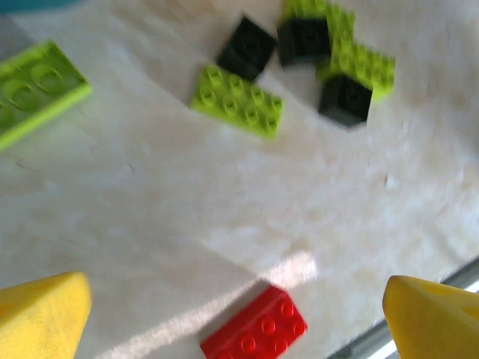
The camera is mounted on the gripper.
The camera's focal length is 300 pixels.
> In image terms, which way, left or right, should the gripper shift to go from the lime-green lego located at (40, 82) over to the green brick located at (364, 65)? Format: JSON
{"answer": "right"}
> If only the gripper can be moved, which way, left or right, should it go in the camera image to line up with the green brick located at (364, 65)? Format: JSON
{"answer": "right"}
